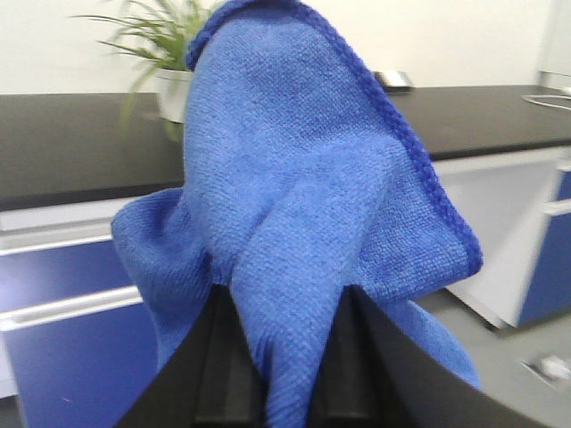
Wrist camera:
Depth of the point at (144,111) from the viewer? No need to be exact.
The distance from the camera to the point at (144,111) is 115cm.
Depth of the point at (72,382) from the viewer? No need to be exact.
The distance from the camera to the point at (72,382) is 88cm.
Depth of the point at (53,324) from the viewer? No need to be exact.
The distance from the camera to the point at (53,324) is 81cm.
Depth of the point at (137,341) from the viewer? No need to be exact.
The distance from the camera to the point at (137,341) is 91cm.
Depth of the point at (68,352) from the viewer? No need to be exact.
The distance from the camera to the point at (68,352) is 85cm.
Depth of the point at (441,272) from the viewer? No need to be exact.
The distance from the camera to the point at (441,272) is 12cm.
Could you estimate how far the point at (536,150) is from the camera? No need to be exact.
The distance between the lens and the point at (536,150) is 120cm.
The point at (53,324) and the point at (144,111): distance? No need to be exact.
Measured point to point, the point at (53,324) and the point at (144,111) are 57cm apart.
